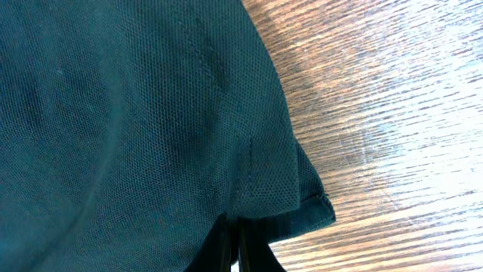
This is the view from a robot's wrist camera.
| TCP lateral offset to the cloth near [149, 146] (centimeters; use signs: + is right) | -3.5 |
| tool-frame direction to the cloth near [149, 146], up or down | up |
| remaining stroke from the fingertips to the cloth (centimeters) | 1.4 |
